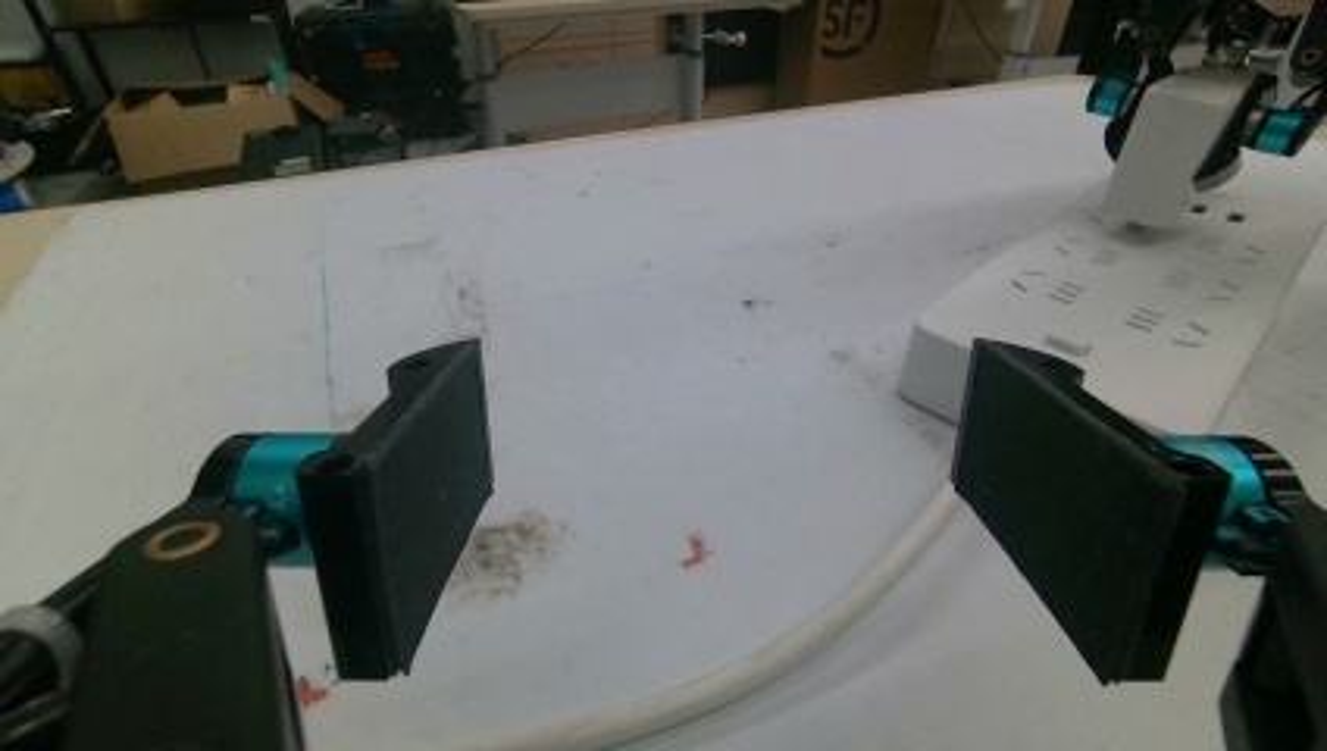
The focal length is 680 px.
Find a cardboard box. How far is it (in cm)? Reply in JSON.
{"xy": [176, 126], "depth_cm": 191.4}
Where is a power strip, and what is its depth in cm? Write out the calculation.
Position in the image: (1150, 305)
Endpoints: (938, 301), (1272, 316)
Size in the image = √((1272 - 938)² + (316 - 301)²) = 334 px
Real size ≈ 11.1 cm
Depth = focal length × real size / size in the image = 680 × 11.1 / 334 = 22.6 cm
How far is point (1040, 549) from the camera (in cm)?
8.8
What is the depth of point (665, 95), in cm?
197.4
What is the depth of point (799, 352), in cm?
26.4
